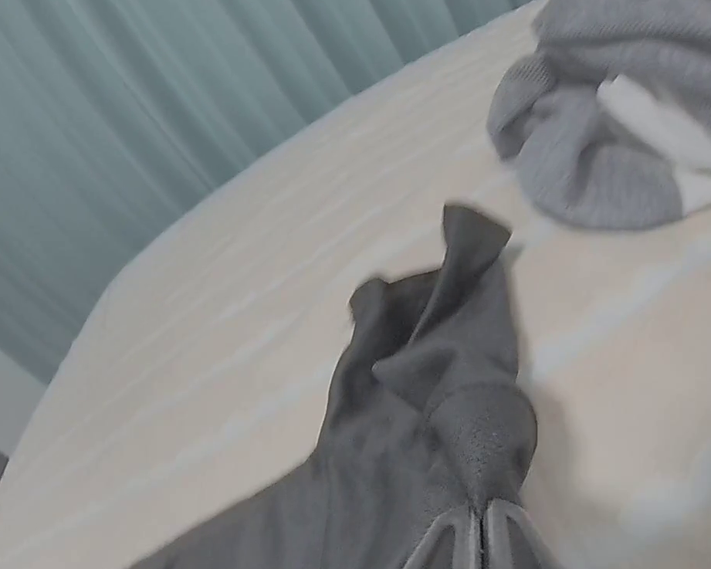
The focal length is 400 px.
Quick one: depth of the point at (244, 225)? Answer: ~61 centimeters
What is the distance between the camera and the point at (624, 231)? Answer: ~17 centimeters
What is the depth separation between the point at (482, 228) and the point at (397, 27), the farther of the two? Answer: ~97 centimeters
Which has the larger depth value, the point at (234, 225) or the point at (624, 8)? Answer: the point at (234, 225)
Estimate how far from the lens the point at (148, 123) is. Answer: ~134 centimeters
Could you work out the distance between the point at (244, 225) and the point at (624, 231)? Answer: ~54 centimeters
